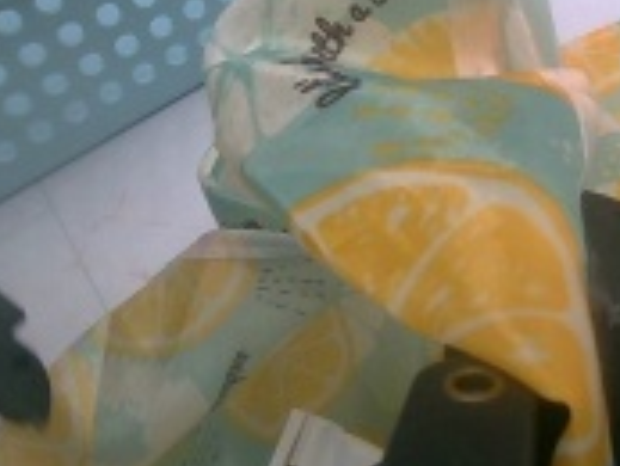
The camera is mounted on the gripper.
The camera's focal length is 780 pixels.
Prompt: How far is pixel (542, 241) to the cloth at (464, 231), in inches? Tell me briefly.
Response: The distance of pixel (542, 241) from the cloth at (464, 231) is about 0.4 in.

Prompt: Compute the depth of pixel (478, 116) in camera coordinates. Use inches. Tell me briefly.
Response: Pixel (478, 116) appears at a camera distance of 4.3 in.

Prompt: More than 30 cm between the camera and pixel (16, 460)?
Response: no

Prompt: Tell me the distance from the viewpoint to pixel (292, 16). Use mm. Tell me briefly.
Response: Along the camera's viewing axis, pixel (292, 16) is 137 mm out.

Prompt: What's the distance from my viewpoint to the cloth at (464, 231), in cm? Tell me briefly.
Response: In this image, the depth of the cloth at (464, 231) is roughly 8.8 cm.

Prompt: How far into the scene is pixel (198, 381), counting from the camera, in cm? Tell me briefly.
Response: Pixel (198, 381) has a depth from the camera of 20.7 cm.

